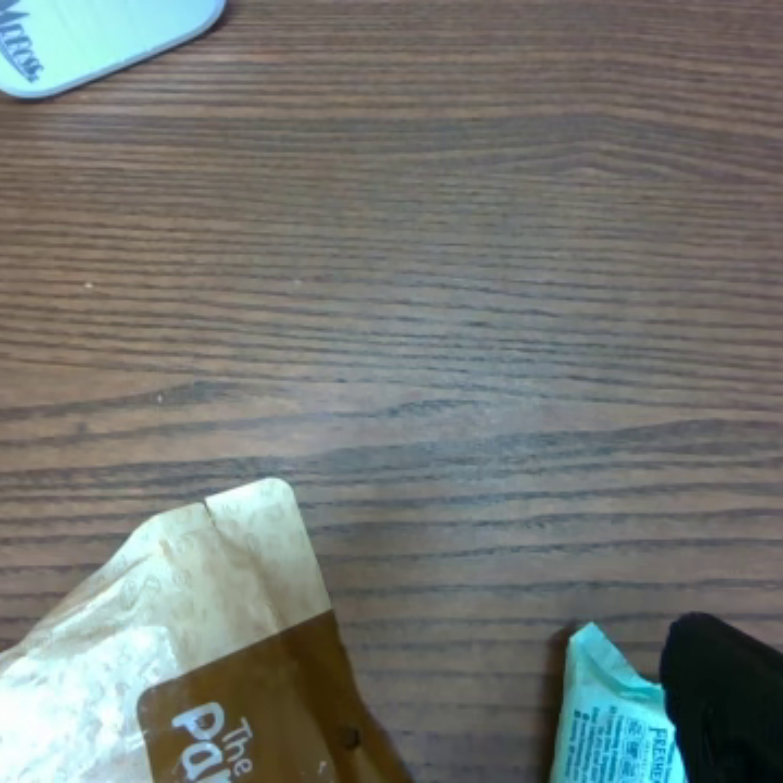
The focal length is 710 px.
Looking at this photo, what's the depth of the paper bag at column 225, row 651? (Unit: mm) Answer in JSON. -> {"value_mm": 196}
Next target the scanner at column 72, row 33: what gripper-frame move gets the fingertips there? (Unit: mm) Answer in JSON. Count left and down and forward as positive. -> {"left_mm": 86, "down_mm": -82, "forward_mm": 190}
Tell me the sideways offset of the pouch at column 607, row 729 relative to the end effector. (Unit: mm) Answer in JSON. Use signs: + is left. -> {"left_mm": -72}
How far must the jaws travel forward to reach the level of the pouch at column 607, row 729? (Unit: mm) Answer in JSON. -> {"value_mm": 56}
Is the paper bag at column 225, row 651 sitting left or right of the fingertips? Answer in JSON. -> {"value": "left"}
